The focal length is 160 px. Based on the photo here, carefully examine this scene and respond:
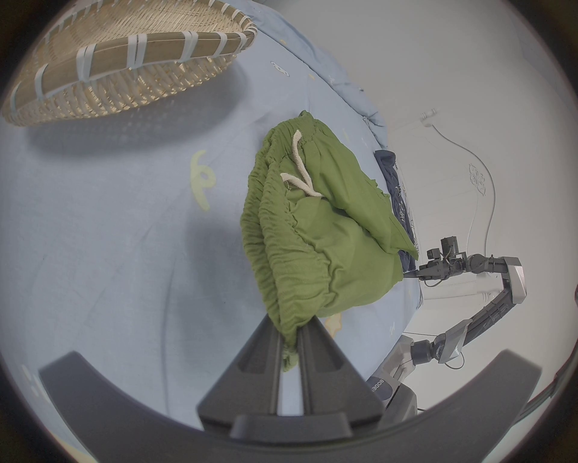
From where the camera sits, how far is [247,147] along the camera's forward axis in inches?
5.88

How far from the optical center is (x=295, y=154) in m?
0.155

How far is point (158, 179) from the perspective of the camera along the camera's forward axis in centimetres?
9.0

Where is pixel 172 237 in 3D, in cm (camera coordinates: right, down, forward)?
(-7.9, 0.4, 9.1)

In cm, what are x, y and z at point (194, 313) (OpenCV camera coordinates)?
(-6.4, 5.6, 8.9)

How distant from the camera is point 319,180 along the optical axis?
0.575 ft

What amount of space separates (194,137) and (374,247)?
277mm

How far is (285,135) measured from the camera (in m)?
0.155

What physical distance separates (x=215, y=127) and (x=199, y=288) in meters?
0.147

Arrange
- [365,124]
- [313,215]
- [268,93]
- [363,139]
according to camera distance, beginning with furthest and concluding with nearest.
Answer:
[365,124] → [363,139] → [268,93] → [313,215]

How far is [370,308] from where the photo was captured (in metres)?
0.256

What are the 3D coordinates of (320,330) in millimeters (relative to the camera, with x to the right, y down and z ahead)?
(15, 49, 68)

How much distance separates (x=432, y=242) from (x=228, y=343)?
3.796 feet

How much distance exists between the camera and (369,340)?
0.780 ft

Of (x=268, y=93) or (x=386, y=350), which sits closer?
(x=268, y=93)

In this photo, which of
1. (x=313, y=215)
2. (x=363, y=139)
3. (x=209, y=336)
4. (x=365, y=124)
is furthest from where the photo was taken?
(x=365, y=124)

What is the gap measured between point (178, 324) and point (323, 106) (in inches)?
19.18

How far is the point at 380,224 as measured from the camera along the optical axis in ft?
0.731

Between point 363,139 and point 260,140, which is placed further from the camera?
point 363,139

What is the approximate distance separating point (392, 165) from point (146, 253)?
0.835m

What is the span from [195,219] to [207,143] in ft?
0.239

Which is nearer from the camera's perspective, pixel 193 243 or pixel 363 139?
pixel 193 243

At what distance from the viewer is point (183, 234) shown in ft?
0.318
